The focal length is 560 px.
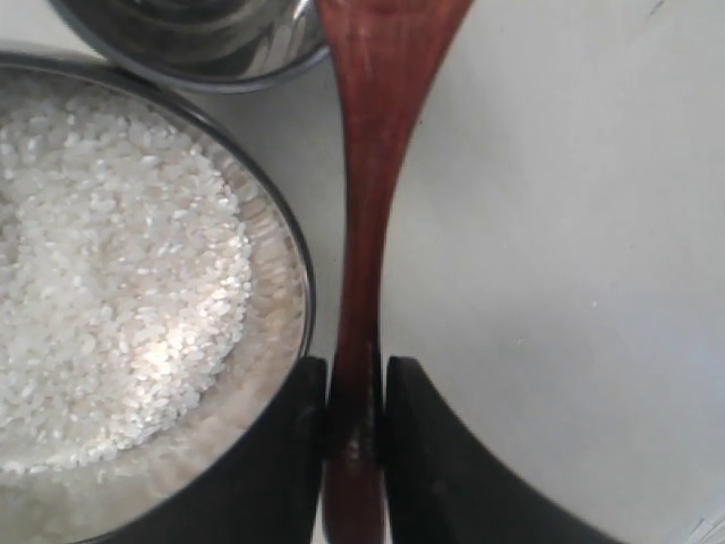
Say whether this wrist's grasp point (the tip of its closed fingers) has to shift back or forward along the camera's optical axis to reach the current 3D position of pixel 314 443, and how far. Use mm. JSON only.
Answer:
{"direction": "back", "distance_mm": 31}

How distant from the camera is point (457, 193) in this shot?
244mm

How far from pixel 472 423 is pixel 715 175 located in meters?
0.190

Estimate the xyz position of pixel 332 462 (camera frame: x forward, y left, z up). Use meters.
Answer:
(0.106, 0.005, -0.040)

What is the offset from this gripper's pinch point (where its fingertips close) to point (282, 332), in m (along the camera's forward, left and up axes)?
(0.049, 0.023, 0.007)

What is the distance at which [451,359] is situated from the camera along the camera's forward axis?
290 mm

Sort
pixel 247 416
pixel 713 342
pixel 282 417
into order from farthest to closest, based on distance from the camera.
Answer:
pixel 713 342, pixel 247 416, pixel 282 417

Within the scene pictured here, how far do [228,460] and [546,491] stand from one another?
365 mm

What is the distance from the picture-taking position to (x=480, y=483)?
73 mm

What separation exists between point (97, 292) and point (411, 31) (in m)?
0.123

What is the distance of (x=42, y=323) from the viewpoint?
0.527ft

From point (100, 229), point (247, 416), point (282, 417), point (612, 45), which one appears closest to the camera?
point (282, 417)

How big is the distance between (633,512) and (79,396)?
1.455 feet

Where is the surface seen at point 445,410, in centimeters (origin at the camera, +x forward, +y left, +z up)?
(9.4, -1.4, -2.7)

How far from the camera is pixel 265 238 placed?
174 mm

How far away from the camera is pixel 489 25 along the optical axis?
215 millimetres

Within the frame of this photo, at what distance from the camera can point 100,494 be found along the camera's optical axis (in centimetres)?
17.9

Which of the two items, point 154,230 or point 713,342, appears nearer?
point 154,230

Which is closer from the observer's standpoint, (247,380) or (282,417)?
(282,417)

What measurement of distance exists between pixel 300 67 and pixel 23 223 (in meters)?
0.092

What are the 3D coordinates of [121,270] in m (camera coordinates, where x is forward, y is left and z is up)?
(0.163, 0.069, -0.006)

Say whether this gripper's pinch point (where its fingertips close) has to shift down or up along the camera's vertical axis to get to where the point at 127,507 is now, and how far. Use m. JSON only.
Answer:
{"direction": "down", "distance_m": 0.047}

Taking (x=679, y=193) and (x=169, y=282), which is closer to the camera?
(x=169, y=282)

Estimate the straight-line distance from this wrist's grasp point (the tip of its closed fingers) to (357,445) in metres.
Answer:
0.016

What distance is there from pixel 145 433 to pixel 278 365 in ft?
0.173

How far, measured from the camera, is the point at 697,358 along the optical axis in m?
0.385

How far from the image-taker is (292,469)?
76 mm
